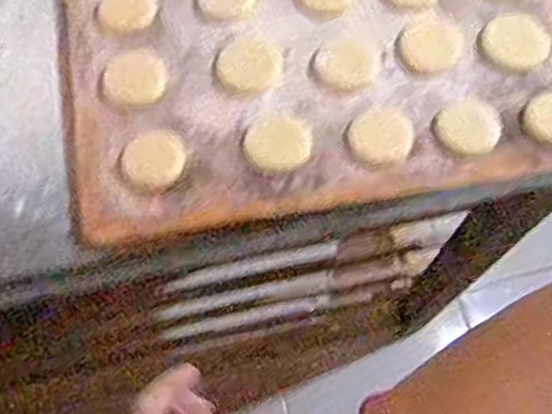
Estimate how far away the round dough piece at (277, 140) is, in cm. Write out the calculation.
Opposite edges: (241, 144), (313, 143)
True size ≈ 5.7 cm
Size in the image = √((313 − 241)² + (144 − 143)²) = 72 px
Focal length ≈ 700 px
Depth = focal length × true size / size in the image = 700 × 5.7 / 72 = 55.4 cm
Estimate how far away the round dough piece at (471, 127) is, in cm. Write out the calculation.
Opposite edges: (432, 127), (502, 127)
True size ≈ 5.5 cm
Size in the image = 502 − 432 = 70 px
Depth = focal length × true size / size in the image = 700 × 5.5 / 70 = 55.0 cm
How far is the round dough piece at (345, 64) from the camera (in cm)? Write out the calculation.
Opposite edges: (310, 64), (380, 64)
True size ≈ 5.8 cm
Size in the image = 380 − 310 = 70 px
Depth = focal length × true size / size in the image = 700 × 5.8 / 70 = 58.0 cm
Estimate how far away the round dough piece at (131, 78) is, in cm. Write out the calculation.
Opposite edges: (101, 78), (169, 78)
True size ≈ 5.7 cm
Size in the image = 169 − 101 = 68 px
Depth = focal length × true size / size in the image = 700 × 5.7 / 68 = 58.7 cm
